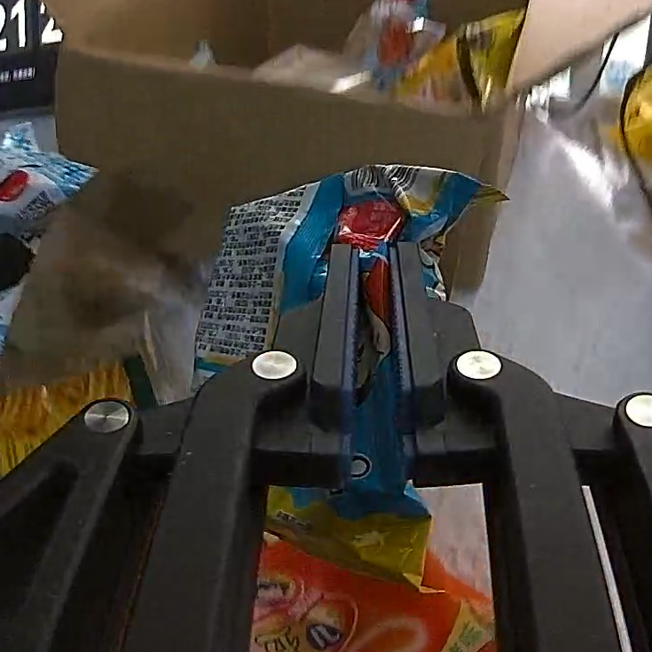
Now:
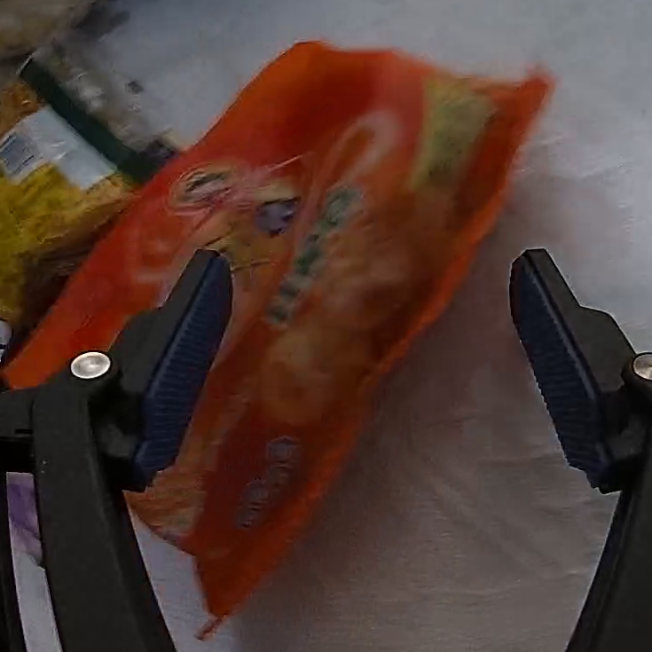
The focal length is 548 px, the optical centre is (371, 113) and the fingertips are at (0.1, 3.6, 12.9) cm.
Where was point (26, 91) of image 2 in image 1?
[122, 377]
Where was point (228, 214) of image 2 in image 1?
[282, 618]
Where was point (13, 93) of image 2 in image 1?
[109, 373]
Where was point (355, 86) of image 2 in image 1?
[414, 588]
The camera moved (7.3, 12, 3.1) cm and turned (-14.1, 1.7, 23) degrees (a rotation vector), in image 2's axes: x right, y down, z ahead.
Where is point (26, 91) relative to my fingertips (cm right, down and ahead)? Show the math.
Same point in image 1: (122, 377)
Lens distortion: too large to triangulate
Depth by eye ≈ 20.1 cm
Right of the camera ≈ -14.8 cm
Down from the camera ≈ -0.9 cm
From the fingertips = (right, down, depth) - fingertips = (-14.8, -0.9, 20.1) - (0.1, 3.6, 12.9) = (-14.9, -4.5, 7.2) cm
Between the fingers? no
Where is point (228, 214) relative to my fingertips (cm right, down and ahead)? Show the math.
Same point in image 1: (282, 618)
Lens distortion: too large to triangulate
Depth by eye ≈ 14.3 cm
Right of the camera ≈ -3.9 cm
Down from the camera ≈ 2.7 cm
From the fingertips = (right, down, depth) - fingertips = (-3.9, 2.7, 14.3) - (0.1, 3.6, 12.9) = (-4.0, -0.9, 1.4) cm
Between the fingers? no
